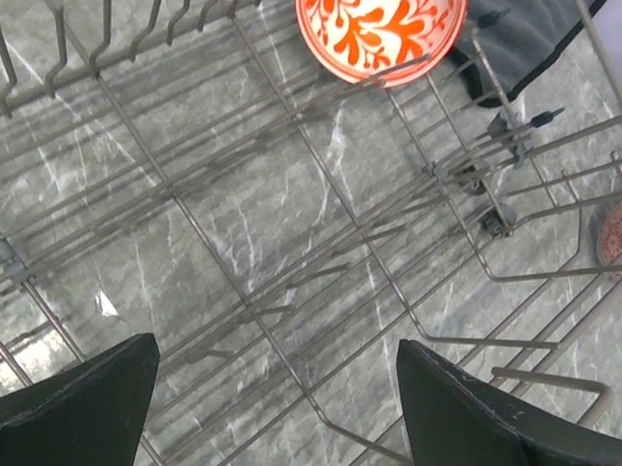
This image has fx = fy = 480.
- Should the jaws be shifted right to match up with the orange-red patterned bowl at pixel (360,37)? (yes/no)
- Yes.
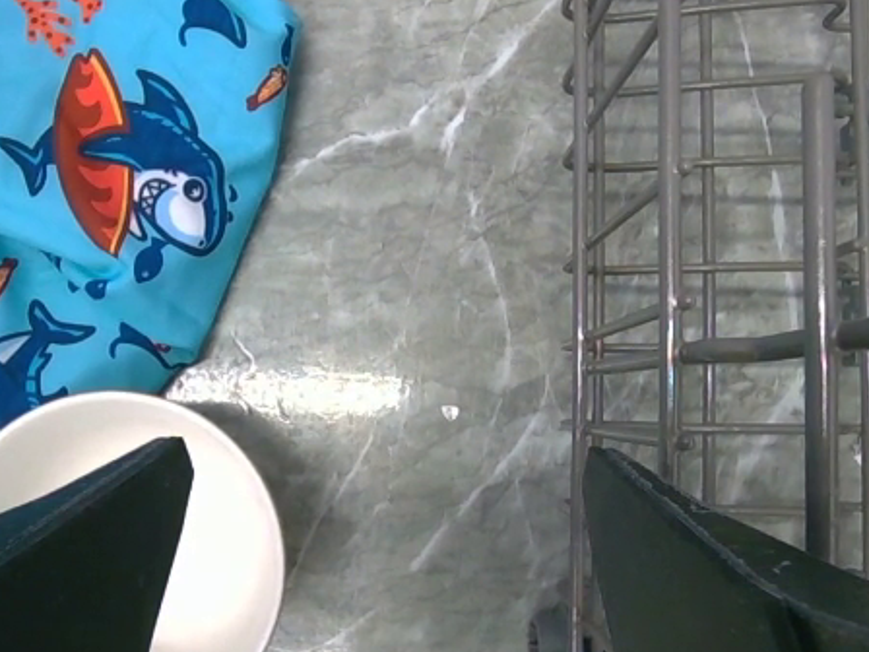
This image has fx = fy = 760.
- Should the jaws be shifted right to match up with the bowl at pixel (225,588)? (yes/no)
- No.
